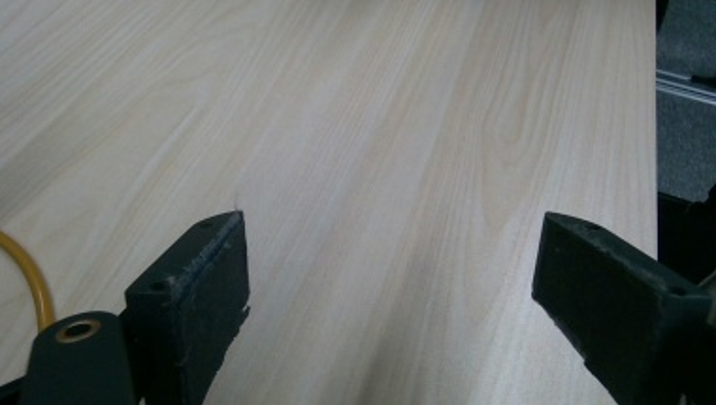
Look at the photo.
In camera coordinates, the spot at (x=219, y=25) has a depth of 24.6 centimetres.
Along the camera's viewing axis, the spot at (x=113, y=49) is 23.2 centimetres out.
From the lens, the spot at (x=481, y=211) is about 18.3 centimetres away.
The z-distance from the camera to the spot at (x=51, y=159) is 19.1 centimetres.
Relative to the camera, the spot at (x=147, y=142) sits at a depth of 19.8 centimetres.
